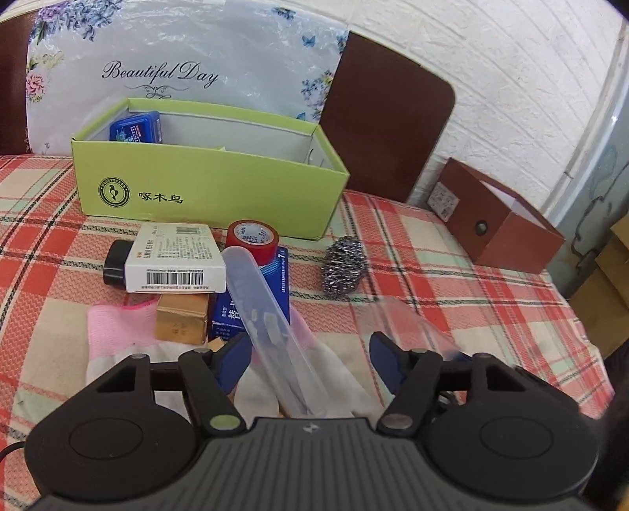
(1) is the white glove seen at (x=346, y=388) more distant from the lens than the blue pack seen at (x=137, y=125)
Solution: no
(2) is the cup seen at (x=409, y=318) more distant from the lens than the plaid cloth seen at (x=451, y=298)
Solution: no
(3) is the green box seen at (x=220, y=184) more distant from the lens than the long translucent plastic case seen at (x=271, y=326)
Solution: yes
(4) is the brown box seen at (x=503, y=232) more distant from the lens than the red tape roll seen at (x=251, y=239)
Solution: yes
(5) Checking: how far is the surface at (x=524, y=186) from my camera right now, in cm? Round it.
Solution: 57 centimeters
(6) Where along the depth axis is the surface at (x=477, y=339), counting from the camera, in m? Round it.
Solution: 0.30 meters
